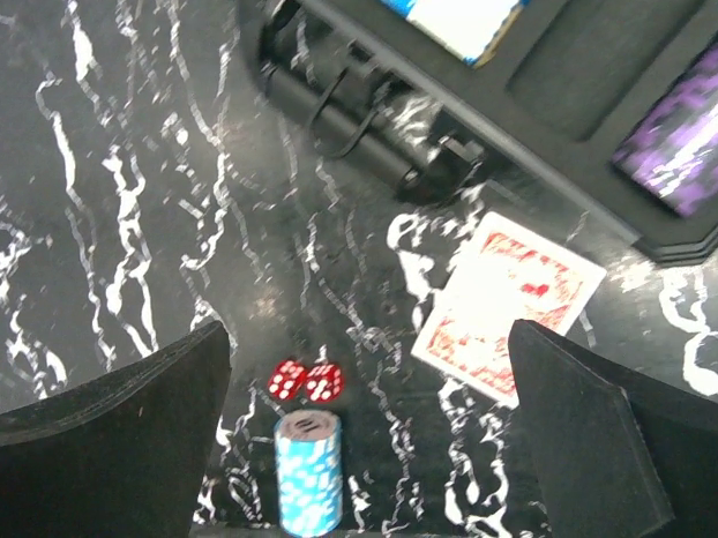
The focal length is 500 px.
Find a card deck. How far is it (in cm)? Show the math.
Location: (521, 278)
Edge pixels: (468, 383), (545, 239)
Size in pixels = √((545 − 468)² + (383 − 239)²) = 163 px
Actual size ≈ 9.0 cm
Distance from the camera = focal length × actual size / size in pixels = 500 × 9.0 / 163 = 27.6 cm
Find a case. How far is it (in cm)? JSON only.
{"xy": [601, 42], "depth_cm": 21.0}
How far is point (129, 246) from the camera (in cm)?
33.8
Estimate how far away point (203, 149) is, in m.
0.306
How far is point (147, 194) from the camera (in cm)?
32.5
